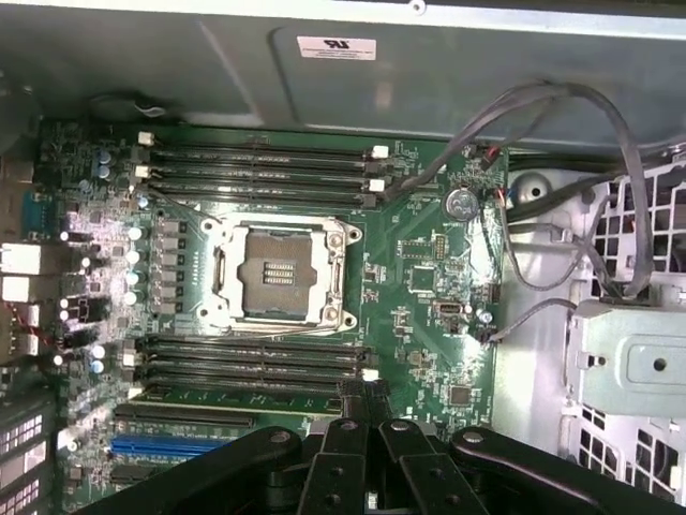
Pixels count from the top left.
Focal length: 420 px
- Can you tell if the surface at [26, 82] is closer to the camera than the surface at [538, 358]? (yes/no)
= yes
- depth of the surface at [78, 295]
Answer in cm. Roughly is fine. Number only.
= 28
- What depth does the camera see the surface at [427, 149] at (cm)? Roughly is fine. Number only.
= 27
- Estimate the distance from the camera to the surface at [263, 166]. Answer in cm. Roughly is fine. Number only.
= 27
